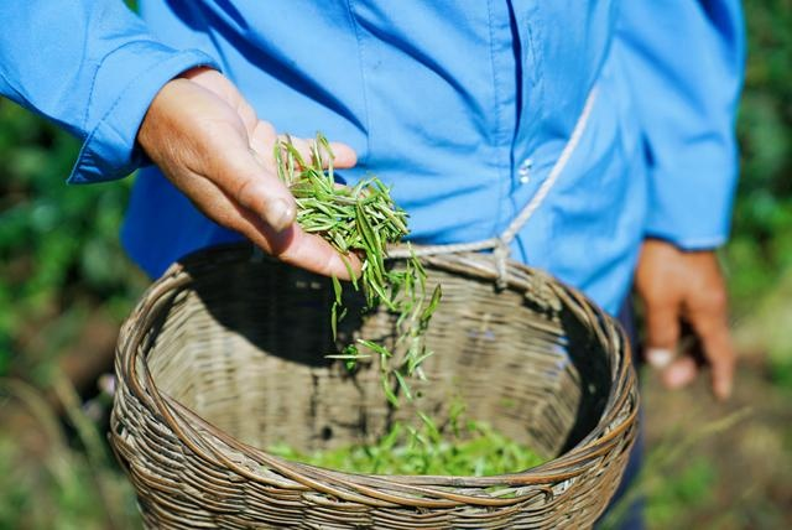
camera to the shirt cuff @ x=126, y=105 distance pls

Maybe 101.0 centimetres.

Report the depth value at the basket rim.

Maybe 93.8 centimetres.

How long is the basket rim please?

around 35.1 centimetres

